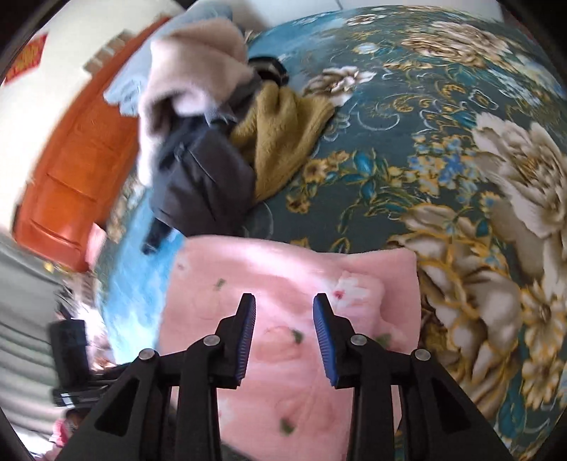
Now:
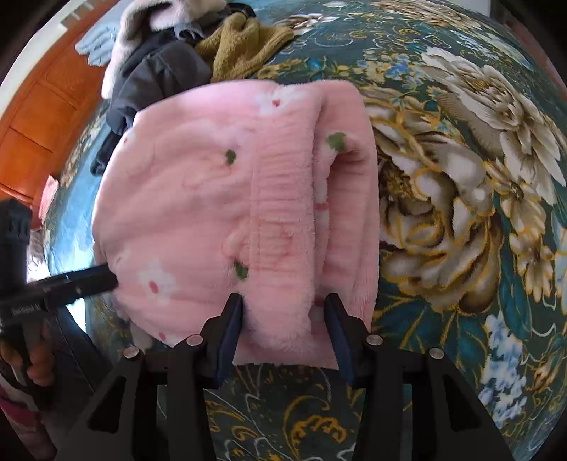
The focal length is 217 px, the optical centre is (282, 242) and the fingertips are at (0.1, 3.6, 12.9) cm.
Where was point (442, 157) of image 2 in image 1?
[482, 299]
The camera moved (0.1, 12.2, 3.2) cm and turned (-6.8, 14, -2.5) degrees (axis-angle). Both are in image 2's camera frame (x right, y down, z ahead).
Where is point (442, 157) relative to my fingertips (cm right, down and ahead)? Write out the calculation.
Match in image 1: (482, 299)
Lens distortion: too large to triangulate
Depth: about 14.8 cm
Right of the camera: about 14.8 cm
Down from the camera: about -7.8 cm
Offset = (right, down, depth) - fingertips = (14.8, -7.8, 14.8) - (0.1, 3.6, 12.9) = (14.7, -11.4, 1.9) cm
Between the fingers? no
